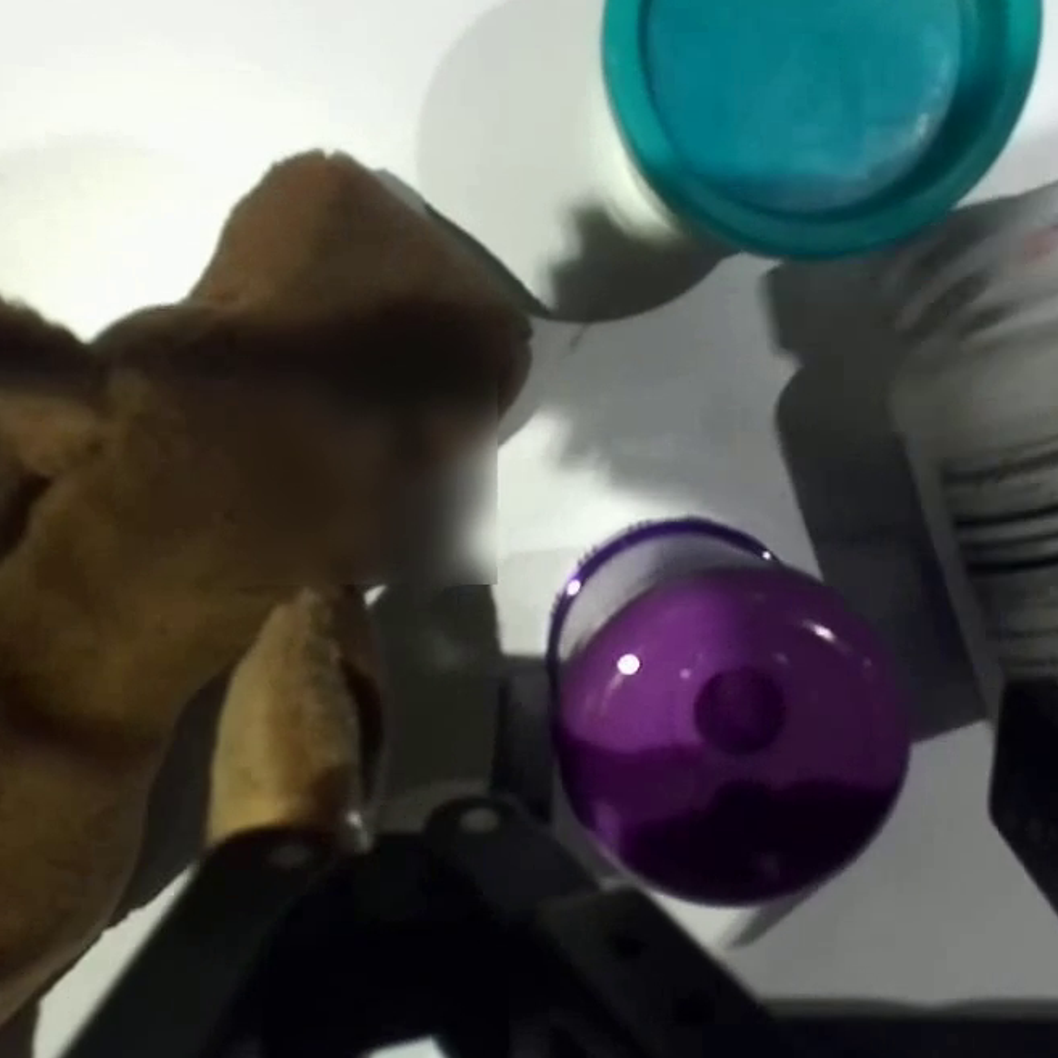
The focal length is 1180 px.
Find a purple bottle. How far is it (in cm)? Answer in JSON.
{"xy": [728, 699], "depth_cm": 14.5}
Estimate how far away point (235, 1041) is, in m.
0.090
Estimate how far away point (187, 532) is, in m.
0.142
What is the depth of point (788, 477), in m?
0.199
